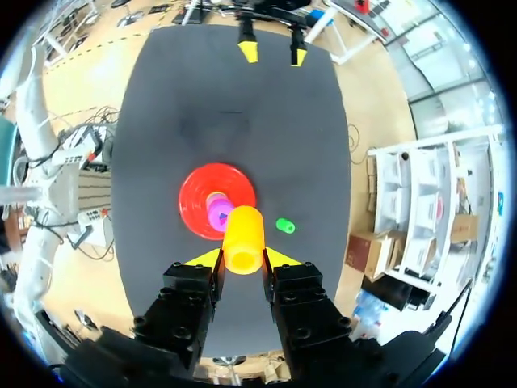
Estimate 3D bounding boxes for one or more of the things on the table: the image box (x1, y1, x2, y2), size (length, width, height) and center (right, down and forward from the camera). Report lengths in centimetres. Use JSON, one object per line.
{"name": "green cup", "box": [275, 217, 296, 234], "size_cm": [3.1, 2.8, 4.2], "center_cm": [6.2, 7.5, 39.8]}

